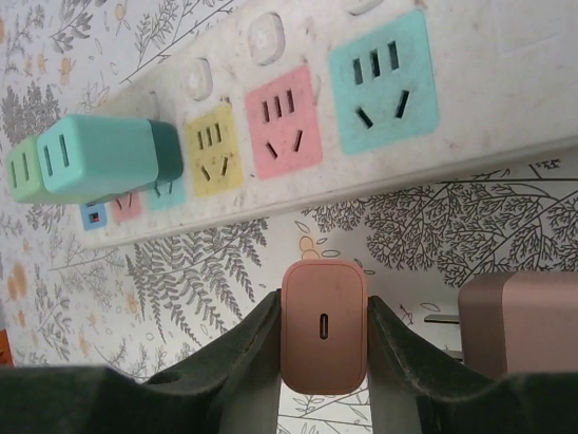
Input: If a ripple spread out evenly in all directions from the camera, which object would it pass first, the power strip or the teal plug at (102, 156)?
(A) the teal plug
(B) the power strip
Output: (B) the power strip
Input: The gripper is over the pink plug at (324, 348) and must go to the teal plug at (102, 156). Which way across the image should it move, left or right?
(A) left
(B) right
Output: (A) left
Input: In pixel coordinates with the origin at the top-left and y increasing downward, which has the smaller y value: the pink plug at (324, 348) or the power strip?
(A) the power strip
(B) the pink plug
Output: (A) the power strip
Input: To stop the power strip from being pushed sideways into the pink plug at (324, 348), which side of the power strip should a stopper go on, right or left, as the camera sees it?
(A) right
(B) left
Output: (B) left
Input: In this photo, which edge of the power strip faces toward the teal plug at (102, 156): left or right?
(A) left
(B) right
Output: (A) left
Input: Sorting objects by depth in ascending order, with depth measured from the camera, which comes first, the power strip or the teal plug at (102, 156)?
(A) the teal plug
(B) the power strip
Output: (B) the power strip
